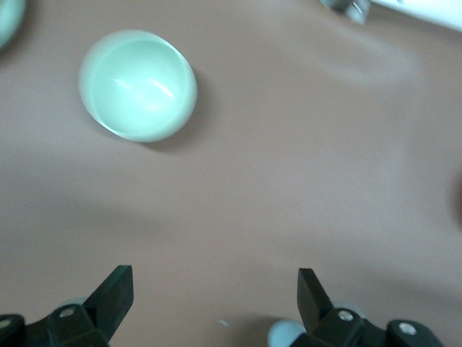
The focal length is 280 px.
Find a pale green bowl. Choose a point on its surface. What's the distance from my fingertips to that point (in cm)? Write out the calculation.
Where the fingertips would meet: at (215, 282), depth: about 16.4 cm
Pale green bowl: at (138, 86), depth: about 39.4 cm
Ahead = object depth - fingertip depth = 39.4 - 16.4 = 23.0 cm
Right of the fingertips: about -12.4 cm
Down from the fingertips: about -19.0 cm
Straight-line distance = sqrt(ahead^2 + right^2 + down^2) = sqrt(23.0^2 + (-12.4)^2 + (-19.0)^2) = 32.3 cm
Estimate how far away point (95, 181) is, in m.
0.399
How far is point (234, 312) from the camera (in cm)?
40.9
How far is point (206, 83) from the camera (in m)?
0.412
